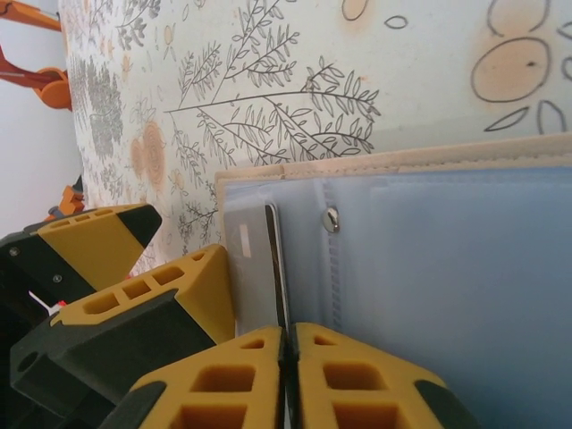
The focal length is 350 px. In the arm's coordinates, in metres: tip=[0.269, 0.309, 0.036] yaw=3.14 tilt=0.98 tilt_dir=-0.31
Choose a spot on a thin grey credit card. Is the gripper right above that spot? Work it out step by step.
Thin grey credit card: pixel (249, 269)
Going straight down, the gripper lands at: (332, 324)
Gap right in the image ≈ -0.040 m
Gap up in the image ≈ 0.006 m
Image right, in the arm's axes = (cos(yaw), sin(yaw)) = (cos(3.14), sin(3.14)) = (-1.000, 0.002)
Image up, in the arm's axes = (-sin(yaw), cos(yaw)) = (-0.002, -1.000)
Move = gap right × image right + gap up × image up = -0.040 × (-1.000, 0.002) + 0.006 × (-0.002, -1.000) = (0.040, -0.006) m
Target = tip + move = (0.269, 0.309) + (0.040, -0.006) = (0.309, 0.303) m
Length of the move = √(0.040² + (-0.006)²) = 0.040 m
Lined up (within 0.02 m)? 0.040 ≥ 0.02, so no
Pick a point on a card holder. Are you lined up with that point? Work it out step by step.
Card holder: pixel (446, 269)
Going straight down, the gripper lands at: (332, 324)
Gap right in the image ≈ 0.032 m
Gap up in the image ≈ 0.027 m
Image right, in the arm's axes = (cos(yaw), sin(yaw)) = (cos(3.14), sin(3.14)) = (-1.000, 0.002)
Image up, in the arm's axes = (-sin(yaw), cos(yaw)) = (-0.002, -1.000)
Move = gap right × image right + gap up × image up = 0.032 × (-1.000, 0.002) + 0.027 × (-0.002, -1.000) = (-0.032, -0.027) m
Target = tip + move = (0.269, 0.309) + (-0.032, -0.027) = (0.237, 0.282) m
Length of the move = √((-0.032)² + (-0.027)²) = 0.042 m
Lined up (within 0.02 m)? 0.042 ≥ 0.02, so no
